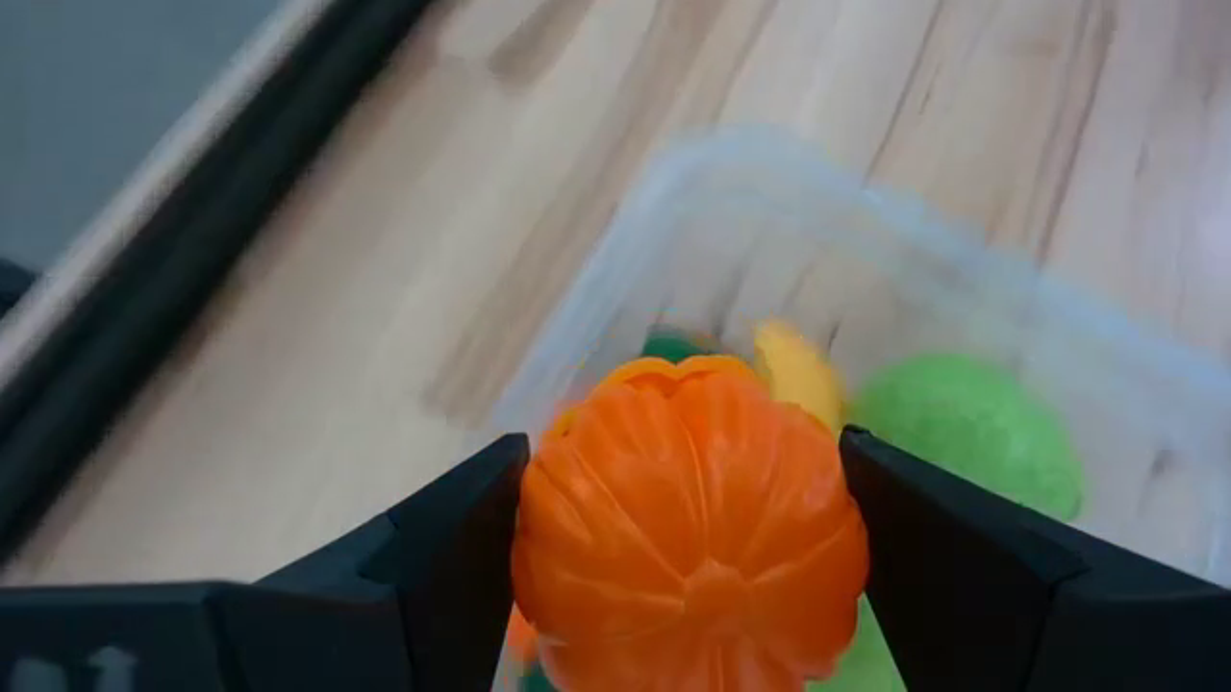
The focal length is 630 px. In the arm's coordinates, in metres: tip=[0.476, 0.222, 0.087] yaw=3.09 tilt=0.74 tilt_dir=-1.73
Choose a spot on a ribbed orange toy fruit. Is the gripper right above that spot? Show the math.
Ribbed orange toy fruit: pixel (695, 529)
Spot straight below the gripper: (679, 460)
Error right in the image ≈ -0.004 m
Error up in the image ≈ -0.015 m
Image right, in the arm's axes = (cos(yaw), sin(yaw)) = (cos(3.09), sin(3.09)) = (-0.999, 0.052)
Image up, in the arm's axes = (-sin(yaw), cos(yaw)) = (-0.052, -0.999)
Move = error right * image right + error up * image up = -0.004 * (-0.999, 0.052) + (-0.015) * (-0.052, -0.999) = (0.005, 0.015) m
New position = tip + move = (0.476, 0.222) + (0.005, 0.015) = (0.481, 0.237) m
Distance to move = sqrt(0.005^2 + 0.015^2) = 0.016 m
Lined up (within 0.02 m)? 0.016 < 0.02, so yes
